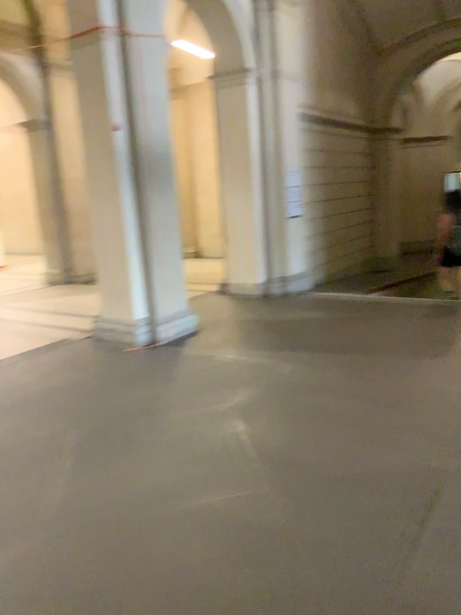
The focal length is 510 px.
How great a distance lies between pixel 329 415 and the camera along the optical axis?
140 inches

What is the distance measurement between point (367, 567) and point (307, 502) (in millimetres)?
507

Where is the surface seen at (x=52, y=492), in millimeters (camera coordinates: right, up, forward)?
(-987, -1071, 2855)

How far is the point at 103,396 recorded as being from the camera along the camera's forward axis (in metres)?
4.20

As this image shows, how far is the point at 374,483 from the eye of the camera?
2715 millimetres

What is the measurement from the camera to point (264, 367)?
4.61 meters

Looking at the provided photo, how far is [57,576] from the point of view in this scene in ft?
7.21

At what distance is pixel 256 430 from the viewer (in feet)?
11.3

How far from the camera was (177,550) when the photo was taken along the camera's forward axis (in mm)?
2311

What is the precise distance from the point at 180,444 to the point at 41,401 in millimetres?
1537

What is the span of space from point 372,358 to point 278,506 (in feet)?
7.87

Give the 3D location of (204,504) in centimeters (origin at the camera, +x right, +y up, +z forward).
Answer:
(-13, -105, 264)

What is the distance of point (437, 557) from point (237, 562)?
0.84m

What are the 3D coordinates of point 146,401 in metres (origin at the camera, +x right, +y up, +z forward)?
(-0.66, -0.79, 4.04)

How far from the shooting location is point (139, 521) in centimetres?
254

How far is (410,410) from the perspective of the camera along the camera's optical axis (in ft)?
11.7
